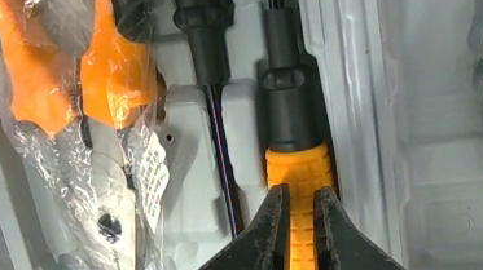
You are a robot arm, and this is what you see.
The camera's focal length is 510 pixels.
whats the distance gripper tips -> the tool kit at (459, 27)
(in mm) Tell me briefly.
Around 69 millimeters to the tool kit at (459, 27).
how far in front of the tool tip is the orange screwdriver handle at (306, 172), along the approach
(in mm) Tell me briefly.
7 millimeters ahead.
